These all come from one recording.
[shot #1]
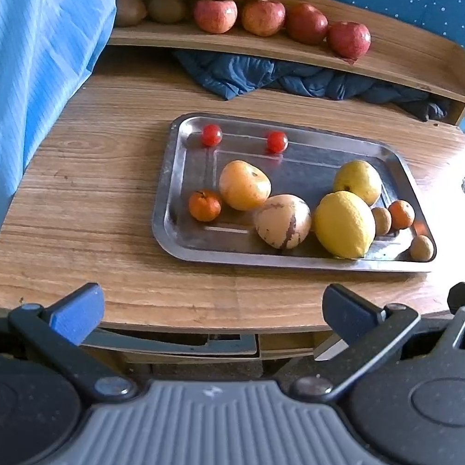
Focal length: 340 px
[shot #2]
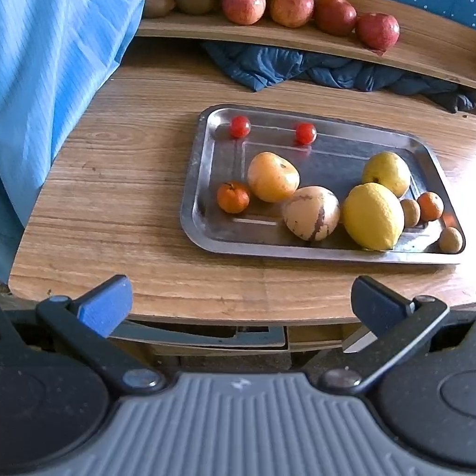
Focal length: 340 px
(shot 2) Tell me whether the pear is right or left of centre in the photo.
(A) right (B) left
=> (A)
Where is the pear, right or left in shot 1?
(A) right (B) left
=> (A)
